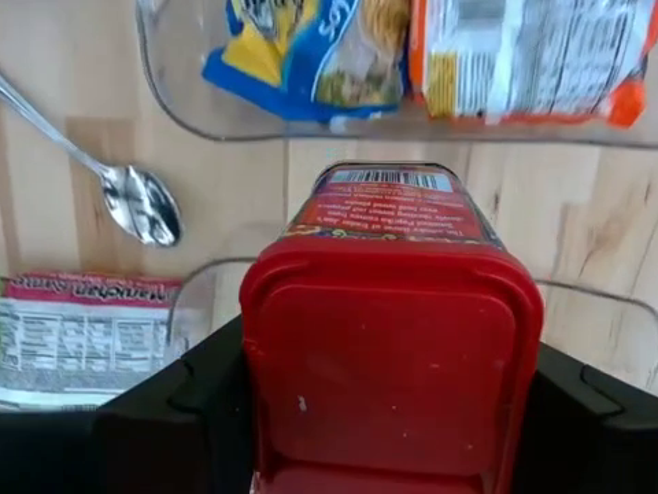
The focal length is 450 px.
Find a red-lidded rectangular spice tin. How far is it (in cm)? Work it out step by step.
Location: (391, 302)
Edge pixels: (244, 328), (540, 328)
Span in the image = 540 − 244 = 296 px
Real span ≈ 4.6 cm
Depth = focal length × real span / span in the image = 450 × 4.6 / 296 = 7.0 cm
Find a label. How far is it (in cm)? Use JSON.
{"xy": [376, 201], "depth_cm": 9.4}
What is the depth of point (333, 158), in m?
0.29
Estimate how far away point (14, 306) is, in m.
0.26
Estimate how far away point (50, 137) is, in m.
0.26
